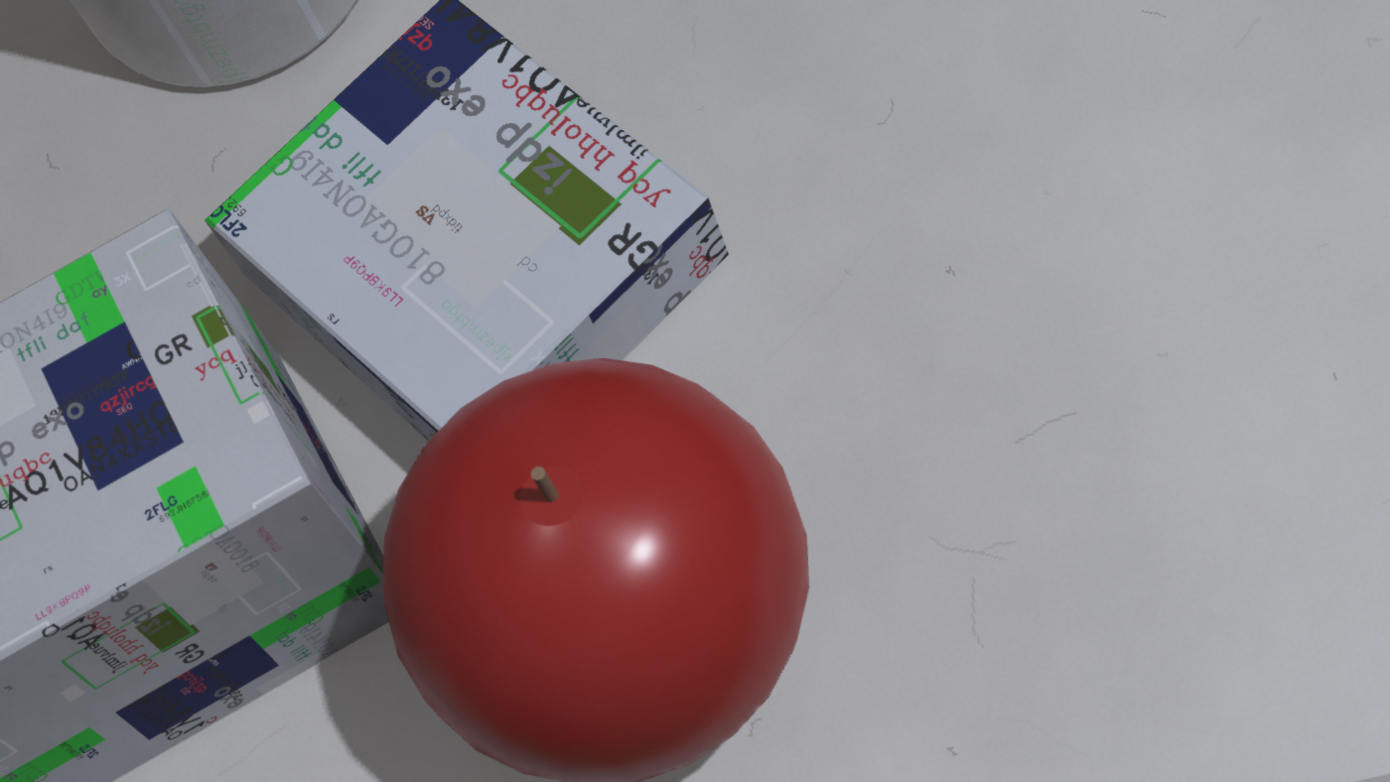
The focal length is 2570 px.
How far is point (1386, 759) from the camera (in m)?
0.48
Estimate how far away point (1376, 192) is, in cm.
53.3
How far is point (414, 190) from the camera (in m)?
0.54
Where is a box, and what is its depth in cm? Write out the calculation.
Pixel: (467, 223)
Endpoints: (342, 361), (595, 108)
Span in pixels = sqrt((595 - 342)^2 + (361 - 108)^2) = 358 px
Actual span: about 7.5 cm
Distance from the camera = focal length * actual span / span in pixels = 2570 * 7.5 / 358 = 53.8 cm
